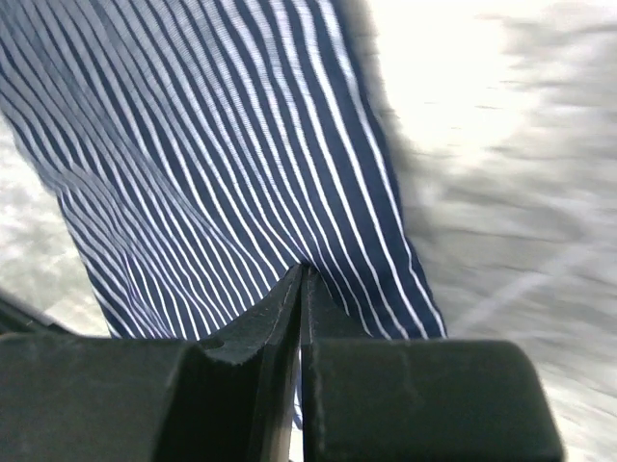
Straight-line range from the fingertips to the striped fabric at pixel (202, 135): 6 centimetres.
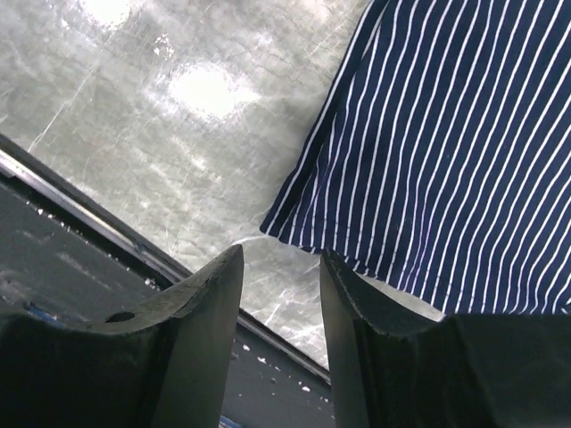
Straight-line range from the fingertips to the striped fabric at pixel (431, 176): 8 centimetres.
